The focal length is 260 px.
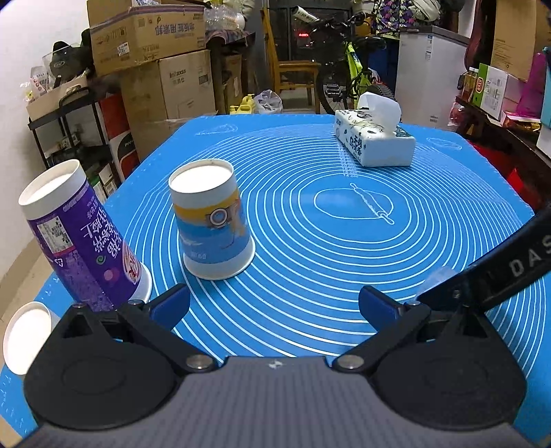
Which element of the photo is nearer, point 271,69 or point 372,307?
point 372,307

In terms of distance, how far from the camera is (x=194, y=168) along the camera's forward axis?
19.3 centimetres

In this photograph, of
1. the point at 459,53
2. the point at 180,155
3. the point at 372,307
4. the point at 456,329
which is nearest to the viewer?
the point at 456,329

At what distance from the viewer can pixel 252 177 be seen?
0.340 m

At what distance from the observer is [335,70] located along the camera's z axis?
136.0 cm

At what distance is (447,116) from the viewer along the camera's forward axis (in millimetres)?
1141

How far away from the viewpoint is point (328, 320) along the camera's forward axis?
182 millimetres

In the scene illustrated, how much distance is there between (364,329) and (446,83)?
1491 mm

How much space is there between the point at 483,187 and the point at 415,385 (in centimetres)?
42.6

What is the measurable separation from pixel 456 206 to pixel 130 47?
99.0 cm

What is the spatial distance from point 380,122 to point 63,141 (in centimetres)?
120.2

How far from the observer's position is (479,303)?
0.082 m

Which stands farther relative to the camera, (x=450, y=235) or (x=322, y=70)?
(x=322, y=70)

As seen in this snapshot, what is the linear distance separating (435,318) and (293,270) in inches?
5.78

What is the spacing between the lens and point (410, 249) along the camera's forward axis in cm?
23.1

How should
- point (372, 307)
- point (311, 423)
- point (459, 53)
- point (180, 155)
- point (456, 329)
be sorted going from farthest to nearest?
point (459, 53)
point (180, 155)
point (372, 307)
point (456, 329)
point (311, 423)

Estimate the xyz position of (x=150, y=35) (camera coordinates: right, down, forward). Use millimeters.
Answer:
(-438, -665, 636)

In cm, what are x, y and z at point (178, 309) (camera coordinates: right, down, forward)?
(-5.0, 4.3, 12.0)

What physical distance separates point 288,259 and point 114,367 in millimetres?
189

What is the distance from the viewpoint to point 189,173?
7.37 inches

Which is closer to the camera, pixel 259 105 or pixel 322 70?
pixel 322 70

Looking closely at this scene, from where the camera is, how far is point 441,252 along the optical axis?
225 mm

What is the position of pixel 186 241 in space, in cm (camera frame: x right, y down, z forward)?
(-7.1, 1.3, 19.7)
